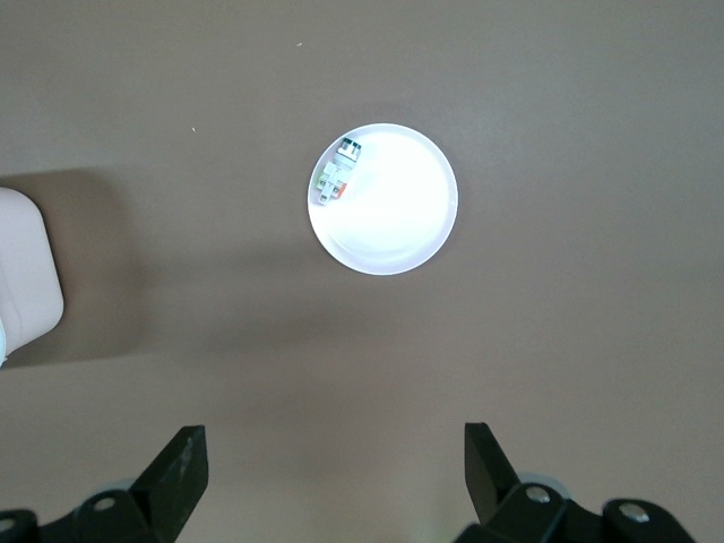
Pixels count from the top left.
Hey, how wide's the plate at (390,221)?
Options: 37.0 cm | 18.5 cm
Answer: 18.5 cm
What distance is the plate at (390,221) from the camera at?
Options: 93.0 cm | 154.7 cm | 55.9 cm
Answer: 55.9 cm
